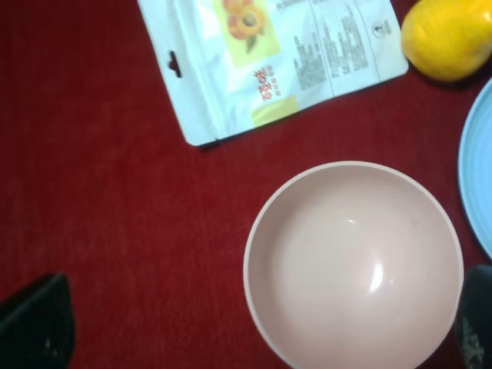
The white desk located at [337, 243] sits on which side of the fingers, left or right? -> I'd need a view that shows the white desk, and this one doesn't.
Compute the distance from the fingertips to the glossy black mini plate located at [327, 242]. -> I can't see the glossy black mini plate here.
At which pixel can you see the pink bowl, and how far away, in mm? -> [354, 265], 377 millimetres
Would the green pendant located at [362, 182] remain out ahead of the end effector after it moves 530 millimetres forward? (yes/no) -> I'd need a view that shows the green pendant, and this one doesn't.
Fingertips to the fruit located at [450, 34], what's the distance? -> 303 millimetres.
